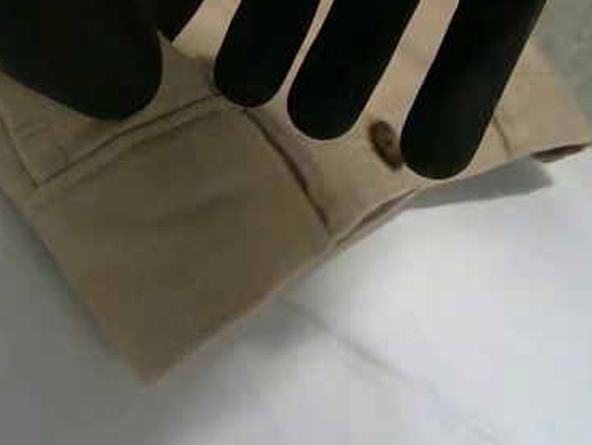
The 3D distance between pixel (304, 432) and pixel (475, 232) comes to 0.16 m.
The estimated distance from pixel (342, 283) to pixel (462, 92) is 0.08 m.
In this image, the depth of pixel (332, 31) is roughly 0.13 m.
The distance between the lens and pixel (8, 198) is 0.12 m.
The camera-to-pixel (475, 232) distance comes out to 0.28 m.
